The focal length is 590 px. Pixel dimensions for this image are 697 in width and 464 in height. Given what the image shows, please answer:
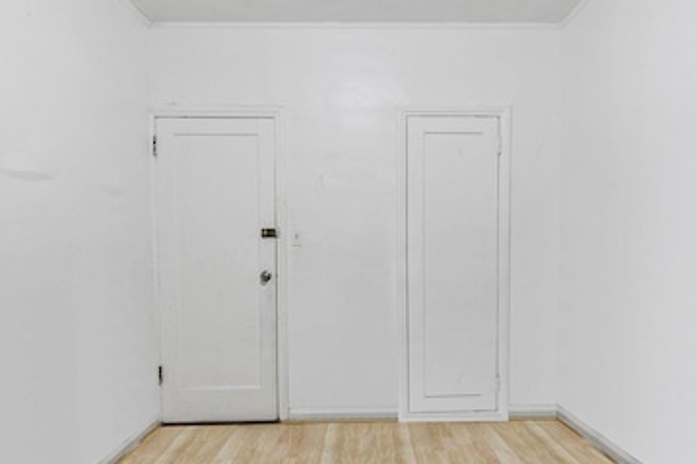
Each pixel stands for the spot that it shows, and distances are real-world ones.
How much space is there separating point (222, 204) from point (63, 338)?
57.7 inches

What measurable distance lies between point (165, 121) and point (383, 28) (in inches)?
64.1

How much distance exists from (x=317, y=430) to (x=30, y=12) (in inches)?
115

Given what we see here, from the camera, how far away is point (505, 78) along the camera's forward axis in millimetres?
3990

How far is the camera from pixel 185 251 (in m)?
4.14

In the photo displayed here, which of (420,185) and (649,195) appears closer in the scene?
(649,195)

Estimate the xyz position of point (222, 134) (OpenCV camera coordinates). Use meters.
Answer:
(-0.86, -0.68, 4.08)

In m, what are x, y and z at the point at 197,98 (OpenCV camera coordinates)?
(-1.03, -0.93, 4.07)

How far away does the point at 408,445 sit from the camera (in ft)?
12.3

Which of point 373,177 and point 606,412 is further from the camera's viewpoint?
point 373,177

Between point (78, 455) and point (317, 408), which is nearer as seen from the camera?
point (78, 455)

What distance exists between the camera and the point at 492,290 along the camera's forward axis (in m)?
4.12

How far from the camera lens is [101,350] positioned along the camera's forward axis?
11.0 ft

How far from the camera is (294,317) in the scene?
4170 millimetres

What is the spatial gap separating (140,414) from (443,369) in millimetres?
1966

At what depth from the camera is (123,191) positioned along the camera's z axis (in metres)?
3.64

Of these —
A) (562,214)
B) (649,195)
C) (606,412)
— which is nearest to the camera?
(649,195)

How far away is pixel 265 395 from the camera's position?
13.8 ft

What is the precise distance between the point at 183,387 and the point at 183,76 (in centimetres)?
211

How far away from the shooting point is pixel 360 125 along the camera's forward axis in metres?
4.04

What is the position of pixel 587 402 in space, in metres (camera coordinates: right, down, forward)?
(1.47, 1.04, 3.66)

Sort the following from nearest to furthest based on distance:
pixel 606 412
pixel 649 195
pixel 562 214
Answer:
pixel 649 195
pixel 606 412
pixel 562 214

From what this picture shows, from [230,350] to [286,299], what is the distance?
50 cm
